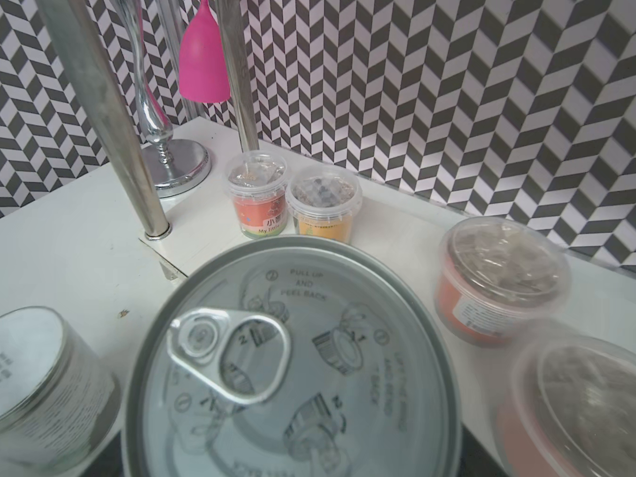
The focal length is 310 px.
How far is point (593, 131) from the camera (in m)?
0.317
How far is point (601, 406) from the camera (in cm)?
15.0
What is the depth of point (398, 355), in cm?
7.5
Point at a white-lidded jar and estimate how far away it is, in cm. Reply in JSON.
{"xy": [21, 393], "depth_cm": 20.3}
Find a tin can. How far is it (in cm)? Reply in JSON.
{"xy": [294, 381], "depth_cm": 7.1}
